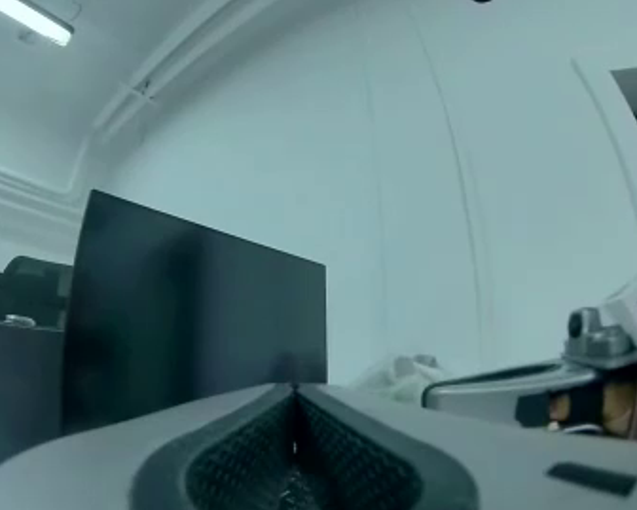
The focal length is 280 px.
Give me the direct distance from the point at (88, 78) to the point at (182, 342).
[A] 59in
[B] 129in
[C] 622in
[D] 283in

B

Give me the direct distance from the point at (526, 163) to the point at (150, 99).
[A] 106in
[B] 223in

A

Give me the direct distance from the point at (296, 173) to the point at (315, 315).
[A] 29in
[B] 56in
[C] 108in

A

